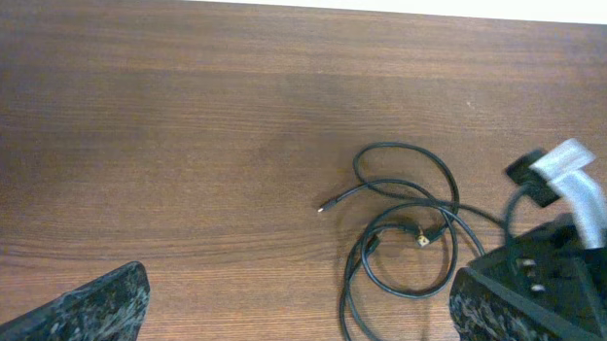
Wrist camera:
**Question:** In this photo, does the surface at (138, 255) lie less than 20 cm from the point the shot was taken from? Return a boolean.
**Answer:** false

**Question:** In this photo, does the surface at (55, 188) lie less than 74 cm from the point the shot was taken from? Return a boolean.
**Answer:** true

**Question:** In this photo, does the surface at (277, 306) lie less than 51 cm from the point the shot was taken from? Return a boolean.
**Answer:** true

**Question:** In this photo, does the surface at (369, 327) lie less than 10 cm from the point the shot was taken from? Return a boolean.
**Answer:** false

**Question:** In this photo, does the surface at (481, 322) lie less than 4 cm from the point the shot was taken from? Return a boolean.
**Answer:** false

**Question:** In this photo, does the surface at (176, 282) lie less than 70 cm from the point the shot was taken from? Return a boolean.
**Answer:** true

